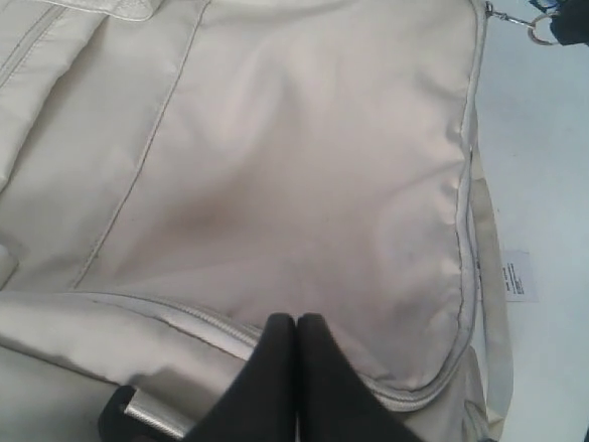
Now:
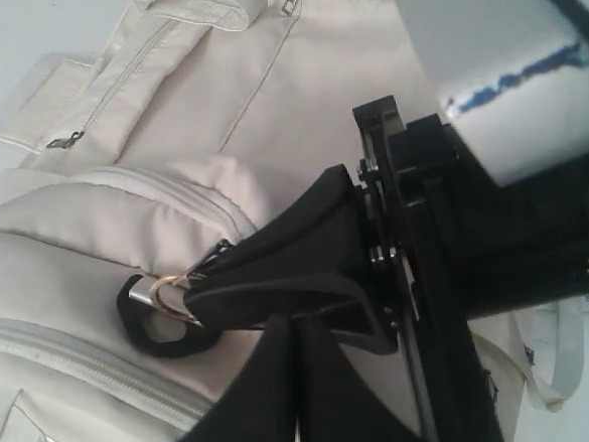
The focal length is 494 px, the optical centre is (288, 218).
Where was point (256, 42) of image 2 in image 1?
[164, 33]
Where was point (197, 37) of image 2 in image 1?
[91, 29]
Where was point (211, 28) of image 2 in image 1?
[108, 17]
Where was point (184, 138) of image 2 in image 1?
[89, 152]
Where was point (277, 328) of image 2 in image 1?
on the gripper
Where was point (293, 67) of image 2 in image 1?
[211, 62]
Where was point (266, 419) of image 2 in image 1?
on the gripper
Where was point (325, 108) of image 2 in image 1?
[253, 108]
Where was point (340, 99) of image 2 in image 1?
[269, 97]
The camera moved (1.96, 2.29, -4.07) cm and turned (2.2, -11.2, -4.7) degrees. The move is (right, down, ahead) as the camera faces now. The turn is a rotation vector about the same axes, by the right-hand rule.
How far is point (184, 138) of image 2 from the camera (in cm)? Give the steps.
Match in image 1: (89, 152)
Lens distortion: small
Corrected for the turn = (89, 152) rotated by (-2.2, 11.2, 4.7) degrees = (200, 163)
Disparity in y = 163 − 138 = 25 px
Pixels from centre = 163 − 218 = -55 px
Depth = (focal length × move down − pixels from centre × move ahead) ÷ disparity = (494 × 2.29 − (-55) × (-4.07)) ÷ 25 = (1131.26 − 223.85) ÷ 25 = 907.41 ÷ 25 = 36.3 cm
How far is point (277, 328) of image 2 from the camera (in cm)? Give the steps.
Match in image 1: it moves with the camera, so can't triangulate
Depth ≈ 10.5 cm
